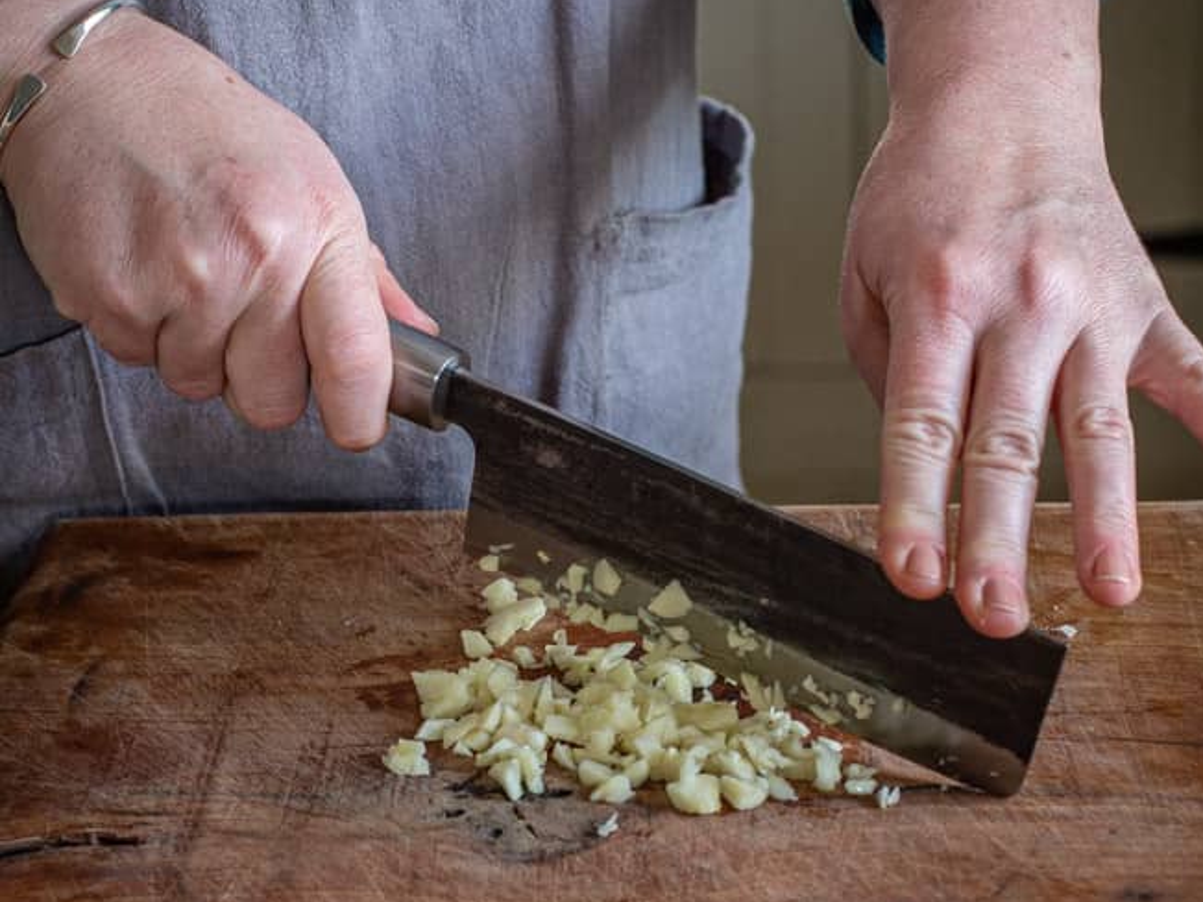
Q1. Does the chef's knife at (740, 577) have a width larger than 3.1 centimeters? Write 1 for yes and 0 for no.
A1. 1

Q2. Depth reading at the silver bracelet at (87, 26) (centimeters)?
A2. ~77 centimeters

